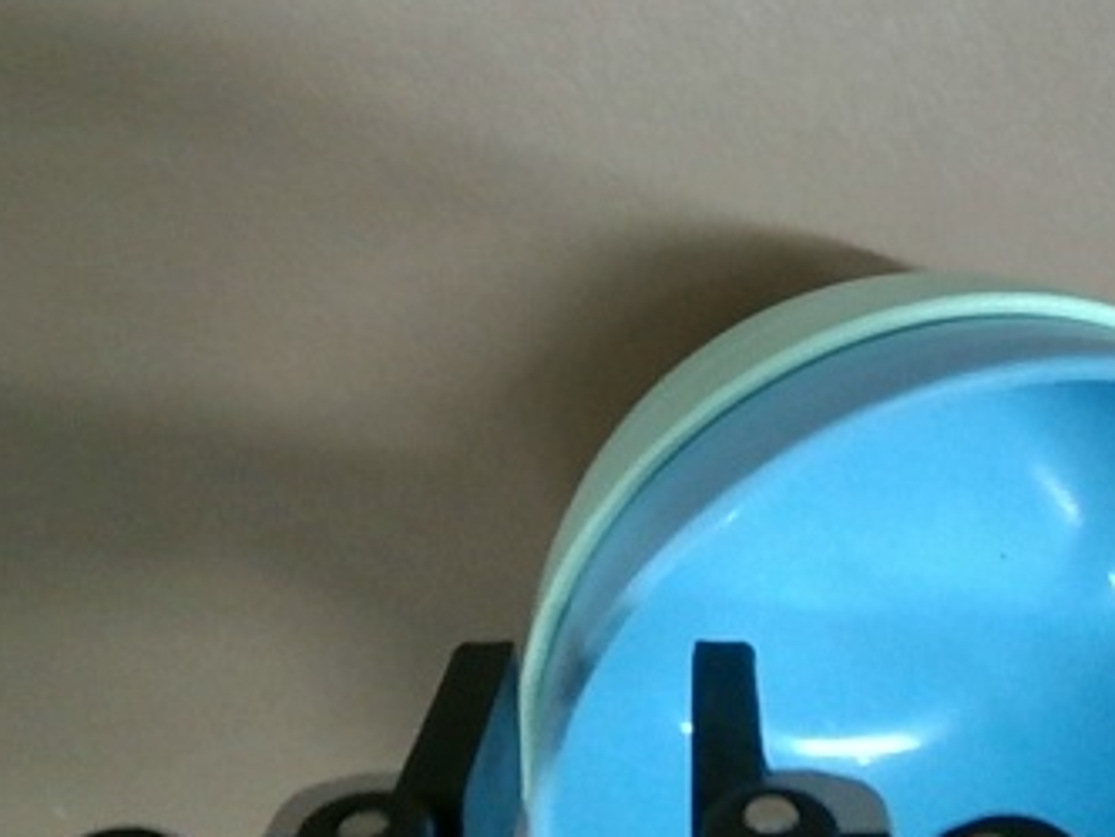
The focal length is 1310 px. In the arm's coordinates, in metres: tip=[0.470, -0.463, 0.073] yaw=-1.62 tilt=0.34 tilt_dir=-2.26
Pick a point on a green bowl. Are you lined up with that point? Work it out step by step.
Green bowl: at (612, 546)
Where the gripper would land: (515, 456)
Error right in the image ≈ 0.005 m
Error up in the image ≈ 0.016 m (measured parallel to the ground, though from here the point appears below the landing spot)
Image right, in the arm's axes = (cos(yaw), sin(yaw)) = (cos(-1.62), sin(-1.62)) = (-0.049, -0.999)
Image up, in the arm's axes = (-sin(yaw), cos(yaw)) = (0.999, -0.049)
Move = error right × image right + error up × image up = 0.005 × (-0.049, -0.999) + 0.016 × (0.999, -0.049) = (0.016, -0.006) m
Goal = tip + move = (0.470, -0.463) + (0.016, -0.006) = (0.486, -0.469) m
Length of the move = √(0.016² + (-0.006)²) = 0.017 m
Lined up (within 0.02 m)? 0.017 < 0.02, so yes
